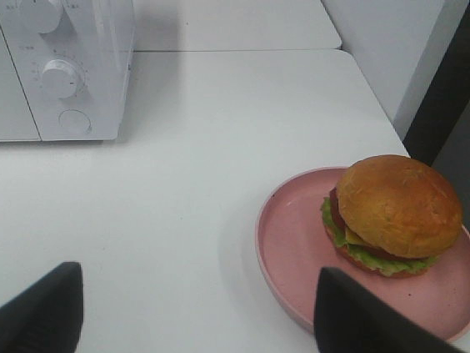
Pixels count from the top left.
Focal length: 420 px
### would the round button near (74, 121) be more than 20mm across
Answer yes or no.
yes

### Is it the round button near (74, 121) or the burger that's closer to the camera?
the burger

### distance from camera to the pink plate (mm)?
410mm

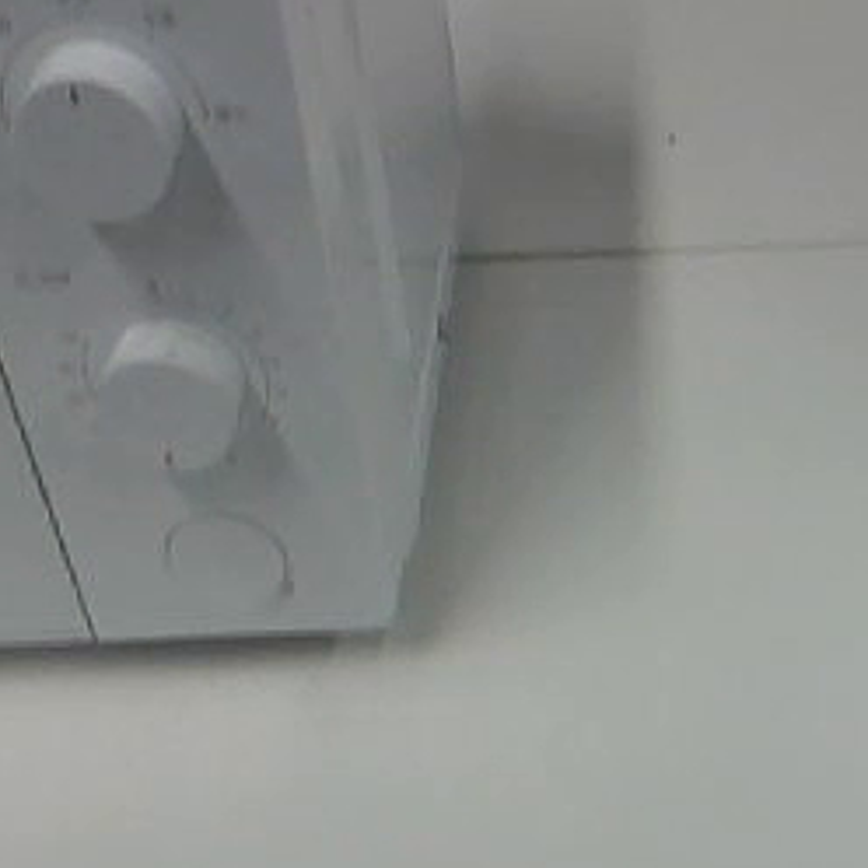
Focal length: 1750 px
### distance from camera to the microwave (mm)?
432mm

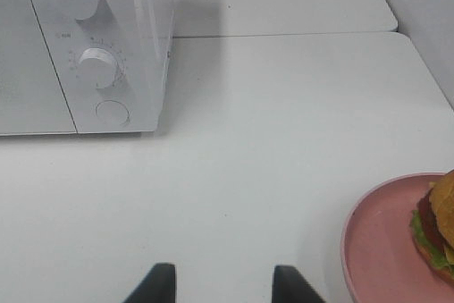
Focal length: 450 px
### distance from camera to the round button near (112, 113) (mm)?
441mm

